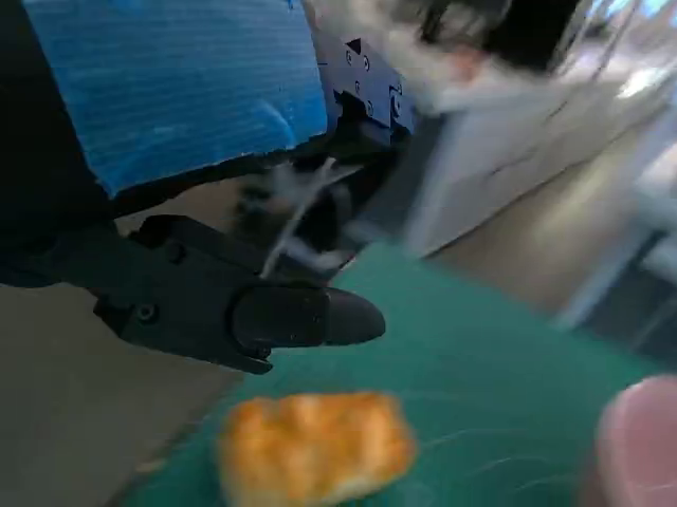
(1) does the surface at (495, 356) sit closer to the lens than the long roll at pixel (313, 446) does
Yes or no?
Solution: no
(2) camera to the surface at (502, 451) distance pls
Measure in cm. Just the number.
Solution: 30.5
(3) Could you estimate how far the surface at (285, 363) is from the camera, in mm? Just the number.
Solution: 317
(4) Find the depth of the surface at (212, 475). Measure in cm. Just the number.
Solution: 23.8
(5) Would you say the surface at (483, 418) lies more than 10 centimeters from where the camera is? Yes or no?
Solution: yes
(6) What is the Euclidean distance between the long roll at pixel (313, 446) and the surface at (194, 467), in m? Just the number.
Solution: 0.085
